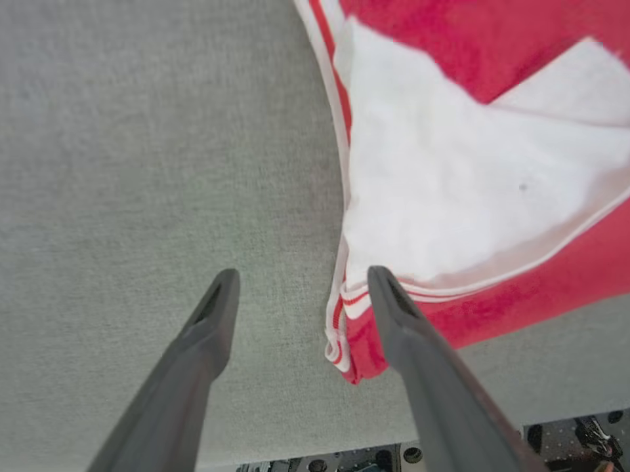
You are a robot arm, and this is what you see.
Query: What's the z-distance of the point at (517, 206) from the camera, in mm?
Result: Approximately 134 mm
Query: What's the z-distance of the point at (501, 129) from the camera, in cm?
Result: Approximately 12.3 cm
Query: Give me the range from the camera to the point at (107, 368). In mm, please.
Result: Approximately 167 mm
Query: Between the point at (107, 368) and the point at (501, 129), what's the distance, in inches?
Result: Approximately 8.5 in
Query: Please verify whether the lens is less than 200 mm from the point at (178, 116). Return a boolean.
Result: True
